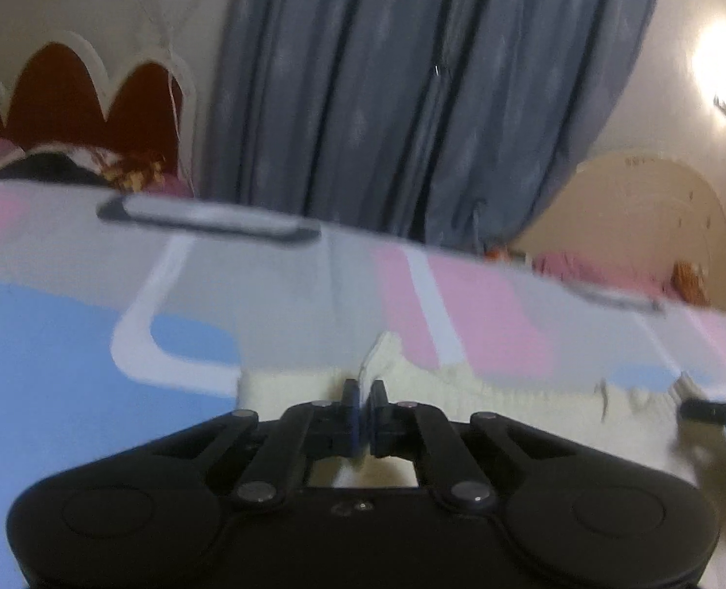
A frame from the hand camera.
(1) Does point 258,208 appear closer to the camera than the patterned bedsheet near 71,342 in this picture?
Solution: nope
(2) Let me know whether point 364,74 is farther from the camera than 2m.
Solution: nope
(3) what depth is the cream garment near 496,400 at
Measure in m.
Solution: about 0.232m
(4) Looking at this photo, would you say point 416,57 is nearer to the camera than point 124,409?
Solution: nope
(5) Point 145,280 is less than 0.5m from camera, true?
Solution: yep
(6) Find the depth of point 125,556. Measure in m.
Solution: about 0.036m
